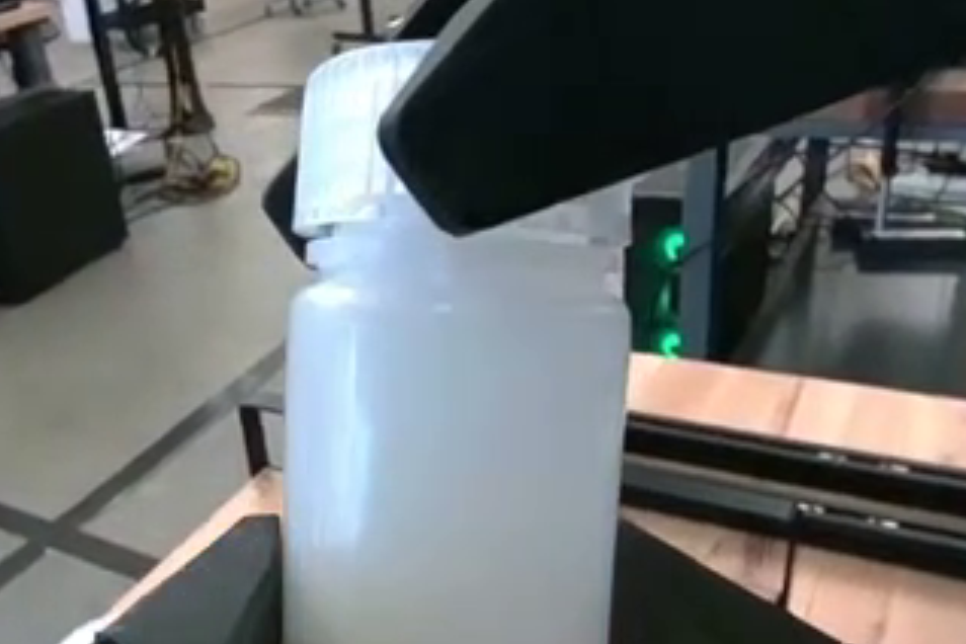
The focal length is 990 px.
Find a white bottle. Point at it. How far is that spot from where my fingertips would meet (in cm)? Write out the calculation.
Where the fingertips would meet: pixel (452, 568), depth: about 11.0 cm
White bottle: pixel (454, 451), depth: about 8.8 cm
Ahead = object depth - fingertip depth = 8.8 - 11.0 = -2.2 cm
Right of the fingertips: about -0.2 cm
Down from the fingertips: about -1.4 cm
Distance = sqrt(ahead^2 + right^2 + down^2) = sqrt((-2.2)^2 + (-0.2)^2 + (-1.4)^2) = 2.6 cm
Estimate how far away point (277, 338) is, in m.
2.801
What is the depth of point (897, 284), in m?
2.338
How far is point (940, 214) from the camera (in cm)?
232.7
